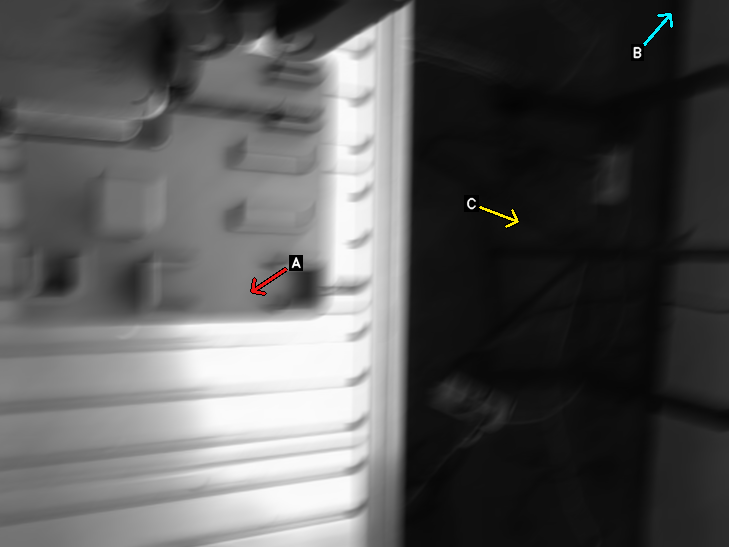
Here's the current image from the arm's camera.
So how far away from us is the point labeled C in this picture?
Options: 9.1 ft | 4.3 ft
4.3 ft
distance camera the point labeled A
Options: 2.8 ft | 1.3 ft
1.3 ft
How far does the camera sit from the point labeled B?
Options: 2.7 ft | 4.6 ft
4.6 ft
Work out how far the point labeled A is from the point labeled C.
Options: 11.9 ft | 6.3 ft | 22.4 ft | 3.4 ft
3.4 ft
